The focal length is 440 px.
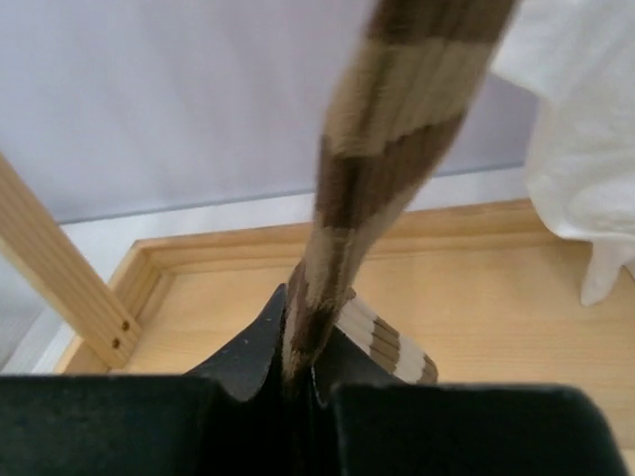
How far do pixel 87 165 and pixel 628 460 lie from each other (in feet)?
2.28

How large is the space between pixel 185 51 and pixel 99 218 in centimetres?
34.1

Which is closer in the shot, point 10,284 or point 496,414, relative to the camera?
point 496,414

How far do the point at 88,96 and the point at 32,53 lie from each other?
0.262 ft

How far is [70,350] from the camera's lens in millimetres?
401

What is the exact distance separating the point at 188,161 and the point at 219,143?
0.198 ft

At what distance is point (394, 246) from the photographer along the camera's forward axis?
0.44m

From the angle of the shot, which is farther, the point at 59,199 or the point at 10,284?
the point at 59,199

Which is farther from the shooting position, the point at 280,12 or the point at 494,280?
the point at 280,12

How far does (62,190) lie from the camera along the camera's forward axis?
0.69m

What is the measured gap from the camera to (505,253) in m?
0.41

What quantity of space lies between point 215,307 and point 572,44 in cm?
37.7

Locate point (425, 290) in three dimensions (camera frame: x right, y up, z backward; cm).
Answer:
(9.9, -4.8, -40.8)

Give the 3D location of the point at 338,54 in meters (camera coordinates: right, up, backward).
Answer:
(0.023, 0.203, -0.486)

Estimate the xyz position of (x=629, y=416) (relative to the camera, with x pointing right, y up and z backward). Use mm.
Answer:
(201, -115, -289)

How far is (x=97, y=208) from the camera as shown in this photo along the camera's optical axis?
27.85 inches

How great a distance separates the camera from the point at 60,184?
685 millimetres

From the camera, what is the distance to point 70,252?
378 millimetres

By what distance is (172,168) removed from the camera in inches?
24.84

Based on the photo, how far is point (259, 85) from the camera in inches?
20.67

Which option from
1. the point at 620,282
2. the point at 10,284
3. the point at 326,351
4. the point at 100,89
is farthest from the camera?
the point at 10,284

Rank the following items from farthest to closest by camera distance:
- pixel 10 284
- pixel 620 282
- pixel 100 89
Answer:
pixel 10 284 > pixel 100 89 > pixel 620 282
